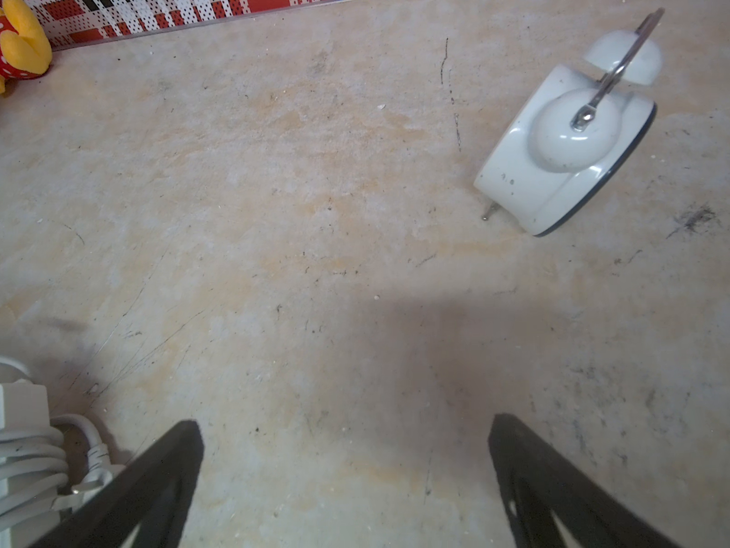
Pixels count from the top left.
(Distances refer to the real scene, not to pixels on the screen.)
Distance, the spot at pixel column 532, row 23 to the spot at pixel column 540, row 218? Approximately 25.6 cm
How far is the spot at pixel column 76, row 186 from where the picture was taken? Approximately 33.1 cm
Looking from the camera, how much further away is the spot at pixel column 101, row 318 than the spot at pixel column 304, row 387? Approximately 4.6 cm
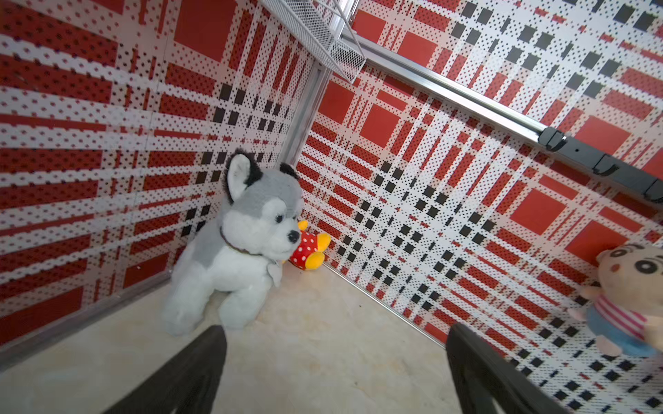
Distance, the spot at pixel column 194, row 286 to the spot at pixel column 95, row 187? Approximately 15.0 cm
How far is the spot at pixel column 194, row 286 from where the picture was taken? Approximately 29.9 cm
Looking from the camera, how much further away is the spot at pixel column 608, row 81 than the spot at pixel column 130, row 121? Approximately 14.2 cm
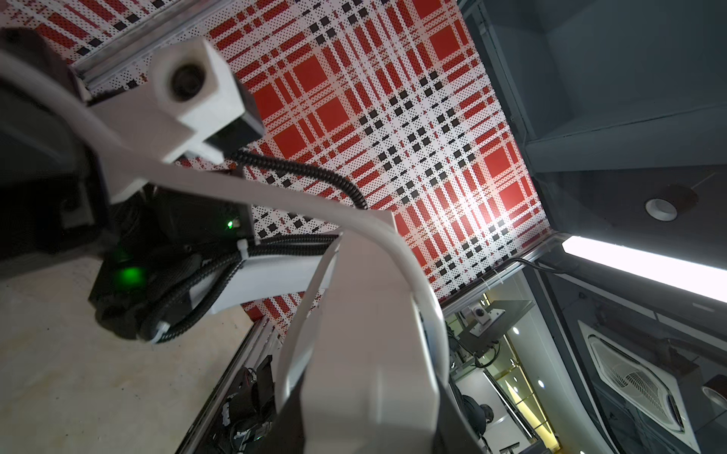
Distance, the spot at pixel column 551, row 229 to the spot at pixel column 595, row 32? Approximately 255.6 cm
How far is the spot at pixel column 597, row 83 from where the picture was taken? Approximately 241.4 cm
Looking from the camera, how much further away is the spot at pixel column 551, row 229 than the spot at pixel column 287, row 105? Approximately 14.0 cm
